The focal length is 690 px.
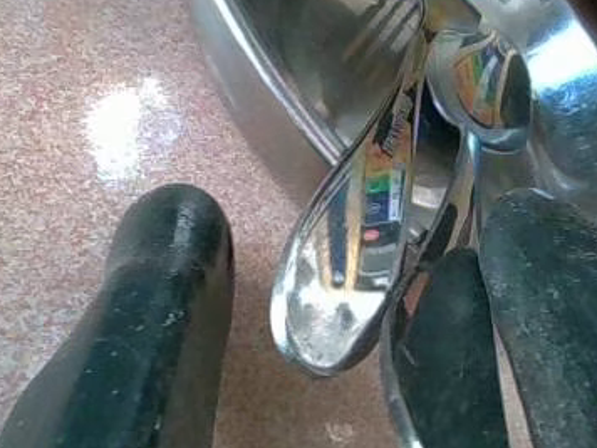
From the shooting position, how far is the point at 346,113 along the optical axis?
16.9 centimetres

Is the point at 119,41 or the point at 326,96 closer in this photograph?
the point at 119,41

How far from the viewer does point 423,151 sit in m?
0.124

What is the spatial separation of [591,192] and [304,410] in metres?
0.128

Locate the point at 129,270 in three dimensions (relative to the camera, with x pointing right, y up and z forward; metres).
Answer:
(-0.020, -0.006, 0.083)

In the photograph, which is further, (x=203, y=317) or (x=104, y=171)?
(x=104, y=171)

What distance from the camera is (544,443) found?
6.8cm

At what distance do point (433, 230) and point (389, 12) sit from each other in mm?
114

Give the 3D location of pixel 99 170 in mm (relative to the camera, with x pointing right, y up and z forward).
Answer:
(-34, 9, 115)

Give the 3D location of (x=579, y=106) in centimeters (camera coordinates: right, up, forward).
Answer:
(9.1, 3.8, 21.4)

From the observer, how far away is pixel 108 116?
4.76 inches

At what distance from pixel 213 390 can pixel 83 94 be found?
0.206 feet

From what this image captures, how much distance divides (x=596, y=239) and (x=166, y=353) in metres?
0.050

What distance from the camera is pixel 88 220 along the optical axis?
10.9 centimetres

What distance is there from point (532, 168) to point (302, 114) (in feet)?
0.357

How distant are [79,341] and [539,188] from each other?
0.523 ft

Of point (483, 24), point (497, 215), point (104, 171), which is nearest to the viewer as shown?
point (497, 215)

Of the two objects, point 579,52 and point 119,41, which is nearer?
point 119,41

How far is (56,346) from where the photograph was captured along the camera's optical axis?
9.7 centimetres

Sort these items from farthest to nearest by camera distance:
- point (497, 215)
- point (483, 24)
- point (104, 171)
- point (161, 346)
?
point (483, 24) > point (104, 171) > point (497, 215) > point (161, 346)

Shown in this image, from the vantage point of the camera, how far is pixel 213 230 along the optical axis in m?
0.094

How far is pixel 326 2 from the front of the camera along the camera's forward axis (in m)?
0.196

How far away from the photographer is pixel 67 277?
0.338 ft
